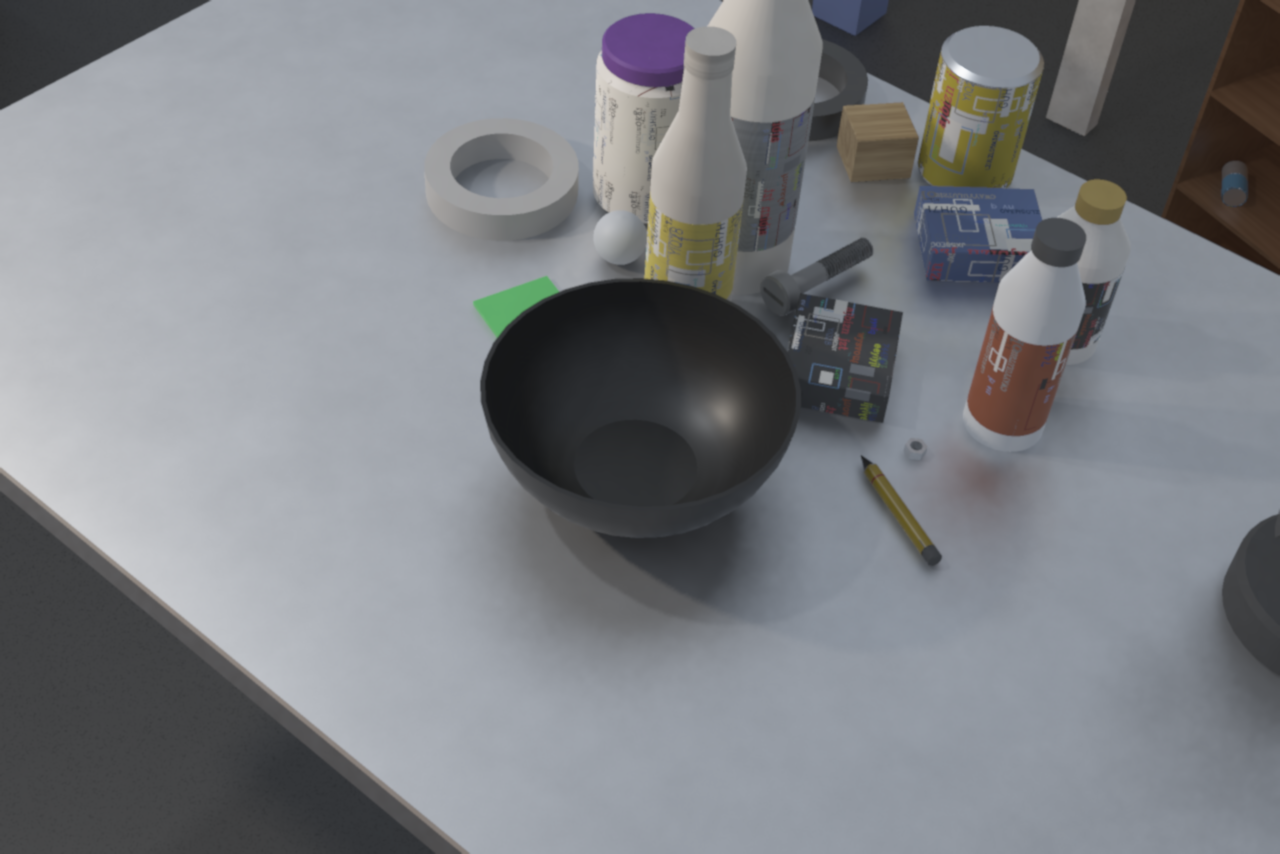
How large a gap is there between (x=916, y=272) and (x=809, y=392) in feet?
0.546

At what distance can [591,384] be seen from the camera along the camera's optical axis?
1068 mm

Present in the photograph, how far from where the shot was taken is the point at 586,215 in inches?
47.55

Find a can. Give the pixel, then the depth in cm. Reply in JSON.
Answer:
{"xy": [979, 108], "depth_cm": 117.5}

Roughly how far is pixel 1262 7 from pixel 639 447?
1.410 meters

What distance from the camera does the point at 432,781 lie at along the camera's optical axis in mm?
884

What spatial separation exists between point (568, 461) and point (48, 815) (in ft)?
3.177

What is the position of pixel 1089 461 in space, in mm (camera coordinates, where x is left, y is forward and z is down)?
(-293, 1065, 22)

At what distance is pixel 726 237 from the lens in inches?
41.23

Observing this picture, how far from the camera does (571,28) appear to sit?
136.9 cm

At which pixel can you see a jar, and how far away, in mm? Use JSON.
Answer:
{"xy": [635, 106], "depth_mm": 1122}

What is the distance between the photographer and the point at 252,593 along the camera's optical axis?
96.3 cm

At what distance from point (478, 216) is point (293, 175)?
0.158 meters

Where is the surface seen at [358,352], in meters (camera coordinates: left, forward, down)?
(0.190, 1.101, -0.050)

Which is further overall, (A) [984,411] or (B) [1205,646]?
(A) [984,411]

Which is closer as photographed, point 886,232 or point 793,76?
point 793,76

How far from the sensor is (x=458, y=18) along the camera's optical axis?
1.371 meters

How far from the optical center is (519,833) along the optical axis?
2.840 ft

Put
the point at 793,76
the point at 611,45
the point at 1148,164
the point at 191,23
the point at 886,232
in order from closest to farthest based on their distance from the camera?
the point at 793,76 < the point at 611,45 < the point at 886,232 < the point at 191,23 < the point at 1148,164
